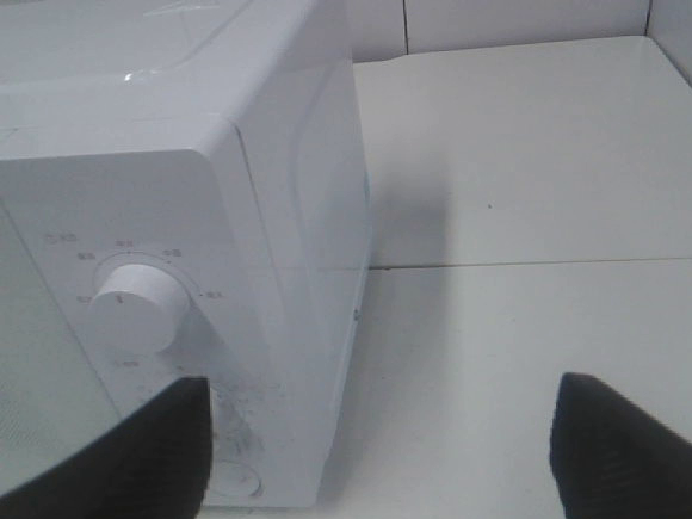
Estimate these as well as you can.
Q1. i need the depth for the round button @ (136, 313)
A1. 9.8 inches

Q2. For a two-finger grasp, how wide is the round button @ (136, 313)?
A2. 1.4 inches

